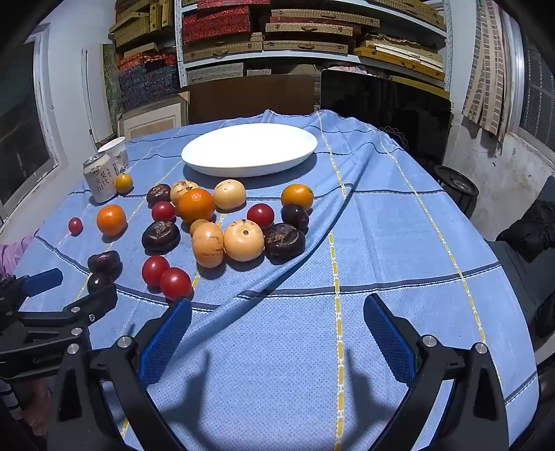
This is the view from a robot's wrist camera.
Depth estimate for the spot at (342, 75), please. (Unit: m) Answer in JSON.
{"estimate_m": 0.957}

How far off is the spot at (129, 103) from whoever took this picture (m)? Answer in JSON.
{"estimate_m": 1.141}

How far off is the spot at (433, 213) from whoever took this picture (m)? Answer in JSON.
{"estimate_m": 0.256}

At what distance from the camera does the spot at (450, 248) appear (m)? Answer in JSON.
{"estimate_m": 0.208}

Estimate the camera's range to the spot at (219, 301). (Unit: m) Answer in JSON.
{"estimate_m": 0.178}

distance from camera to the spot at (299, 239) (m)? Answer in JSON.
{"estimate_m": 0.202}

I'd like the distance from the camera to the spot at (212, 69). (Unit: m) Answer in JSON.
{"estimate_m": 1.046}

how far is the spot at (212, 69) from the spot at (219, 301) in real life
(Unit: m) Answer in JSON.
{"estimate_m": 1.500}

